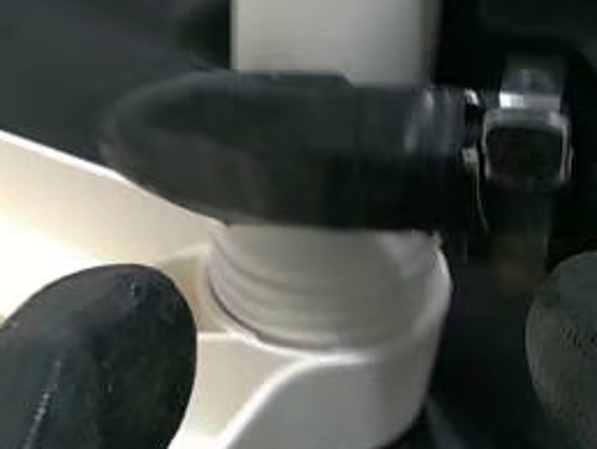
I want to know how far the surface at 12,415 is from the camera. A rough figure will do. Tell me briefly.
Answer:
Roughly 7 cm.
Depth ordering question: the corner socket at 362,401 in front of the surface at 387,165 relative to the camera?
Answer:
No.
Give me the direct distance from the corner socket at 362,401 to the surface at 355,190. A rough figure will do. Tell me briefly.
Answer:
It comes to 7 cm.
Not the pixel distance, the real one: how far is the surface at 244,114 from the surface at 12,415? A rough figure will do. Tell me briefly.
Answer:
I'd say 9 cm.
